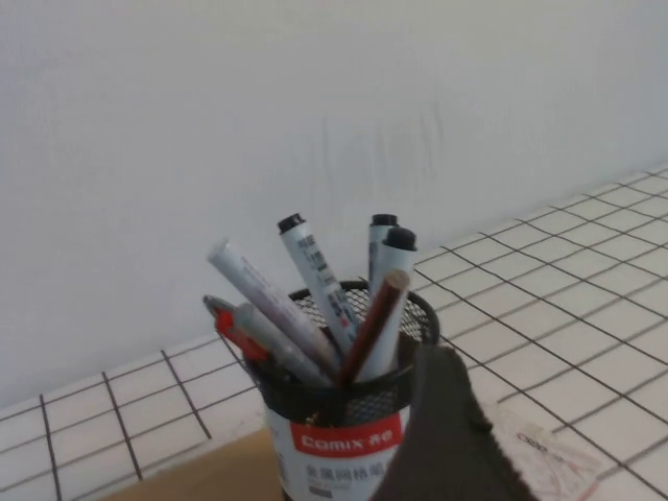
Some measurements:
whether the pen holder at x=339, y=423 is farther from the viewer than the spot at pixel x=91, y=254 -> No
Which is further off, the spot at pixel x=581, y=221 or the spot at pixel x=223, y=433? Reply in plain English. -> It's the spot at pixel x=581, y=221.
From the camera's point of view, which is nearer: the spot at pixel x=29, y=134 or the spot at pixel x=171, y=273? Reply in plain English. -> It's the spot at pixel x=29, y=134.
